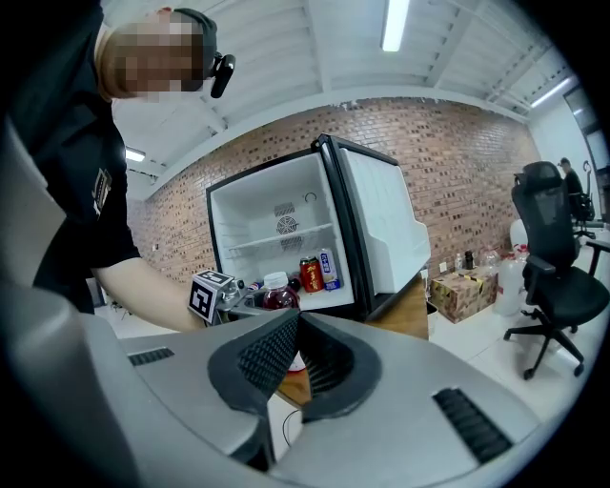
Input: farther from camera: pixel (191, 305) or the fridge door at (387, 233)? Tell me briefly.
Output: the fridge door at (387, 233)
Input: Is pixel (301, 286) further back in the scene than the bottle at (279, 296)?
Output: Yes
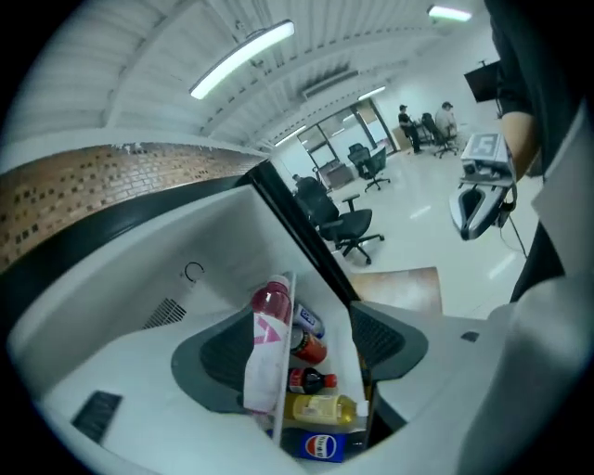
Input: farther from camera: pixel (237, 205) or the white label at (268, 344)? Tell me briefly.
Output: pixel (237, 205)
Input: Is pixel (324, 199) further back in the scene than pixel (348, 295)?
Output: Yes
